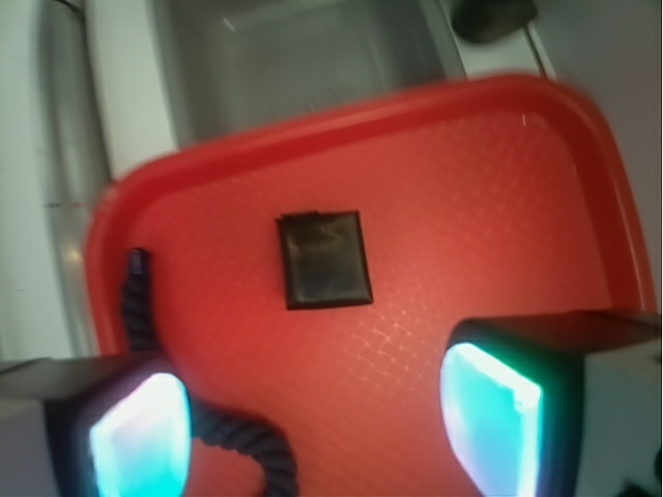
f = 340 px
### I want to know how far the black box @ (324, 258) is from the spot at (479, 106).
0.125 metres.

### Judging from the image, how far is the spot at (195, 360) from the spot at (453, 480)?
0.158 metres.

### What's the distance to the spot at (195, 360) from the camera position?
0.190 metres.

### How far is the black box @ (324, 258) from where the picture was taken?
0.174 metres.

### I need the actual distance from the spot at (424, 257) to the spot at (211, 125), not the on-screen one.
0.150 metres.

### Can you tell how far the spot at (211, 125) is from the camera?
0.208 metres.

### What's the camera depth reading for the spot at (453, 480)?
0.180 metres.

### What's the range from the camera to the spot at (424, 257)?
0.191 metres.

